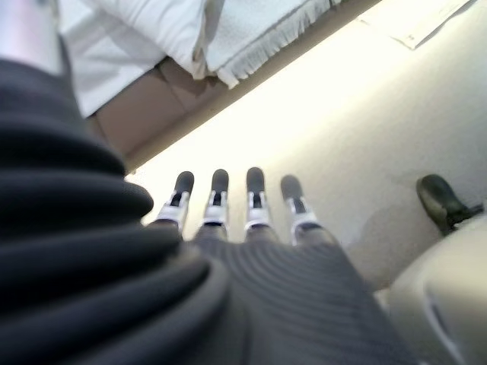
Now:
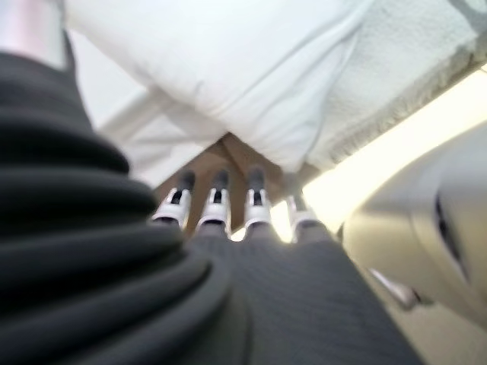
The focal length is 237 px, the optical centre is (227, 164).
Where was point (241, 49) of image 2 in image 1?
out of view
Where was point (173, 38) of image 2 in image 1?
out of view
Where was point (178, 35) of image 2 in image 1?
out of view
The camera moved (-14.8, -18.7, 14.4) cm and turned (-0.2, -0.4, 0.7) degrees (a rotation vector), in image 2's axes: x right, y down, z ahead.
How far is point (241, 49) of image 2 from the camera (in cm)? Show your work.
In image 1: out of view, so can't triangulate
Estimated depth: about 24.3 cm
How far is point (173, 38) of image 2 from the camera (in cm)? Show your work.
In image 1: out of view, so can't triangulate
Estimated depth: about 24.9 cm
